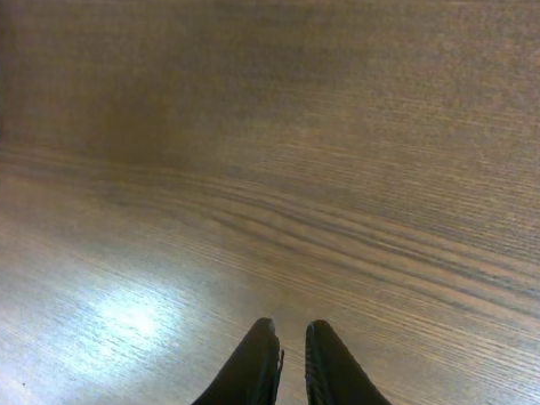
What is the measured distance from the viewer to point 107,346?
0.343 metres

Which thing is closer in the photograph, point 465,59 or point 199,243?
point 465,59

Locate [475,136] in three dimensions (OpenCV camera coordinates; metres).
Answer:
(0.116, -0.037, 0.202)

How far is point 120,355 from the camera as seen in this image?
13.23 inches

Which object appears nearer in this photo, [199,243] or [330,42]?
[330,42]

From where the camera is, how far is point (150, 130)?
1.020 feet

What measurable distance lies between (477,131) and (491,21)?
0.200ft

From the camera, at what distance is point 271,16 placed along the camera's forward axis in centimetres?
25.7

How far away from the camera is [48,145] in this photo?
37.1 cm

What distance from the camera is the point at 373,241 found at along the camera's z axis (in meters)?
0.230

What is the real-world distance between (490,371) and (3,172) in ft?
1.555

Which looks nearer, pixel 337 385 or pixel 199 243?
pixel 337 385

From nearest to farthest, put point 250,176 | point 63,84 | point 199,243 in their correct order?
point 250,176
point 199,243
point 63,84

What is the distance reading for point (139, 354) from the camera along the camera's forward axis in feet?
1.069

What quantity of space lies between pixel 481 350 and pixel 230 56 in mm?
254

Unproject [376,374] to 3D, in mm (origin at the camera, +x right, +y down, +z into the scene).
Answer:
(68, 110, 232)

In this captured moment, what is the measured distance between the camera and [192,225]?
29.4 centimetres

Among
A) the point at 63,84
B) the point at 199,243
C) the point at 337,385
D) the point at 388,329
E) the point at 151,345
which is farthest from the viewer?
the point at 63,84

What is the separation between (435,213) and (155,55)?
24.7 centimetres

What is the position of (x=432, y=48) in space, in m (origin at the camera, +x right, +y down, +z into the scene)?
(0.095, -0.090, 0.211)

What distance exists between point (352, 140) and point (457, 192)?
0.070 metres

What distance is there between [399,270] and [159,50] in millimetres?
250

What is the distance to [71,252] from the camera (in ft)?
1.187
